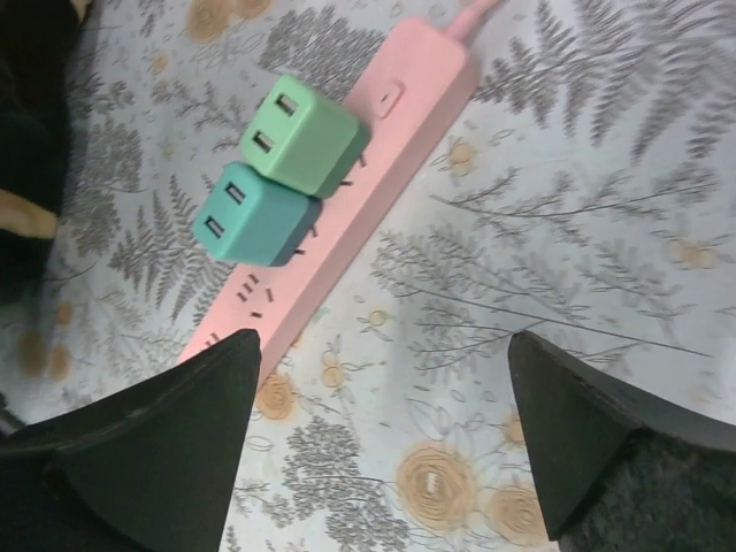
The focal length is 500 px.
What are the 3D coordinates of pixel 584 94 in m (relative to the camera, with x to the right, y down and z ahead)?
(0.096, -0.080, 0.217)

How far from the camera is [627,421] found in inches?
3.12

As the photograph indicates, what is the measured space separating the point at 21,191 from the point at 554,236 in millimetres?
376

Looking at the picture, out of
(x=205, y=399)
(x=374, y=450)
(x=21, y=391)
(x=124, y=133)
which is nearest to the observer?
(x=205, y=399)

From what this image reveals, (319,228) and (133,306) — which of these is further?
(133,306)

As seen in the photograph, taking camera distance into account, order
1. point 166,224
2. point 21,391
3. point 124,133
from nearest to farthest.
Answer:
point 166,224
point 124,133
point 21,391

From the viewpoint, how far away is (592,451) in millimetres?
90

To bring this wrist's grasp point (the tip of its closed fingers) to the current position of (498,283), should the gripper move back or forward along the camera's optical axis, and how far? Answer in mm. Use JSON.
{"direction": "forward", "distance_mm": 82}

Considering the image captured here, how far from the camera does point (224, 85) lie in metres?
0.326

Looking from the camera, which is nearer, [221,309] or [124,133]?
[221,309]

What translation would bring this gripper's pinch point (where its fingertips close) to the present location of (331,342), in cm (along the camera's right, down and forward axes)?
(-2.5, 1.6, 12.4)

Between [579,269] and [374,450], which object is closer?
[579,269]

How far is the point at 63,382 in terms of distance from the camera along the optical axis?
390mm

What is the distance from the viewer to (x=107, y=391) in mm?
364

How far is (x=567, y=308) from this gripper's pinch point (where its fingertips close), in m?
0.106

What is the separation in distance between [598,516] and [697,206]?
15.7 centimetres

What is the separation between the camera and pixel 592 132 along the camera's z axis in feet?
0.705

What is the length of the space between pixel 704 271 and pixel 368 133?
0.504 ft

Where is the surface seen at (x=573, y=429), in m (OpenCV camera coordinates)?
(0.042, 0.031, 0.099)

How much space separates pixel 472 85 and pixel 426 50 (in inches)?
1.09

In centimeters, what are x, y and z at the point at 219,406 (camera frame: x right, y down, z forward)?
(-3.5, 3.1, 11.7)

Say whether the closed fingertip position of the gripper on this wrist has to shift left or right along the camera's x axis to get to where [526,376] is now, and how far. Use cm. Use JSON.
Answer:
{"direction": "right", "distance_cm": 3.8}

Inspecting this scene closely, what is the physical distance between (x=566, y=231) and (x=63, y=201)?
38.3cm

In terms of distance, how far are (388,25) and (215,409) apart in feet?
0.758

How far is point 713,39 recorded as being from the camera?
194mm

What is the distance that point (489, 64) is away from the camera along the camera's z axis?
239 mm

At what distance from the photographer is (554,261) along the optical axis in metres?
0.219
